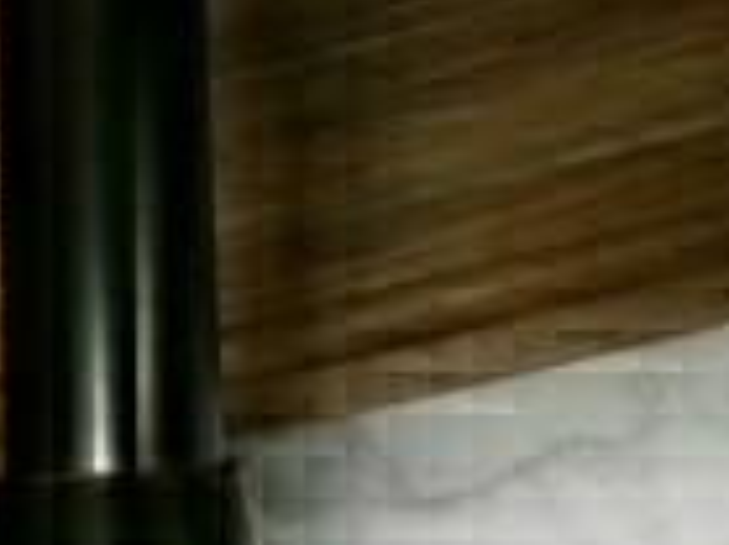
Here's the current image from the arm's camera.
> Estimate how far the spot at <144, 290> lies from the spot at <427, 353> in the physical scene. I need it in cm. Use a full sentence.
The actual distance between the spot at <427, 353> and the spot at <144, 290> is close to 7.4cm.
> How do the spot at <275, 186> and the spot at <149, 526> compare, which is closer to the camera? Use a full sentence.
Weighing the spot at <275, 186> against the spot at <149, 526> for camera distance, the nearer is the spot at <149, 526>.
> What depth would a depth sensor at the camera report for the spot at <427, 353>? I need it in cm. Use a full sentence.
The spot at <427, 353> lies at roughly 22.9cm from the camera.
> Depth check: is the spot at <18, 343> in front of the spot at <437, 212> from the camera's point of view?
Yes.
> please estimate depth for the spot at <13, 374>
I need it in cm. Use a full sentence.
The spot at <13, 374> sits 16.4cm from the camera.
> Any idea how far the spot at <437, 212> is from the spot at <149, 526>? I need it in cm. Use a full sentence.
Taking depth into account, the spot at <437, 212> and the spot at <149, 526> are 8.5cm apart.
